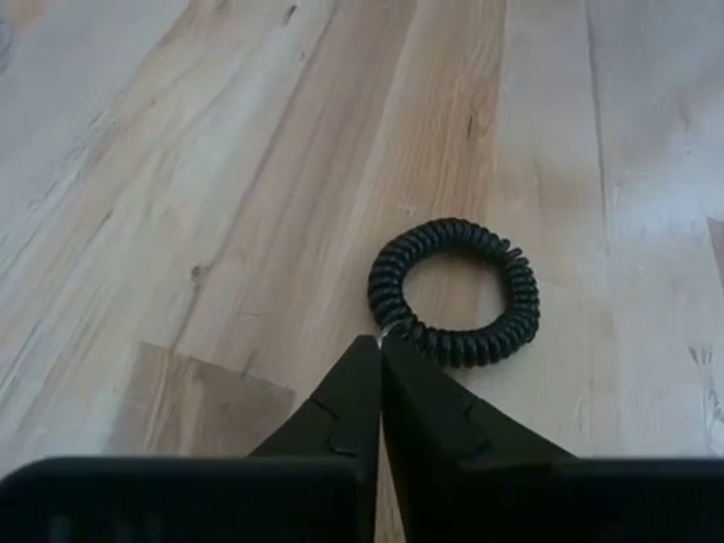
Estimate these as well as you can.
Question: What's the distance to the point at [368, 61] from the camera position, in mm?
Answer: approx. 201 mm

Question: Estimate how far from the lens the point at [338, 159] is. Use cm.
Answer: approx. 16.6 cm

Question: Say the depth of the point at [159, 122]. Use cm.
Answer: approx. 15.6 cm

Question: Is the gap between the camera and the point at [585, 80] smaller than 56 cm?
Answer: yes

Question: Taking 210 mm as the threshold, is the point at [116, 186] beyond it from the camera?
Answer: no

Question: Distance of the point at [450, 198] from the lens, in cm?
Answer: approx. 16.8 cm

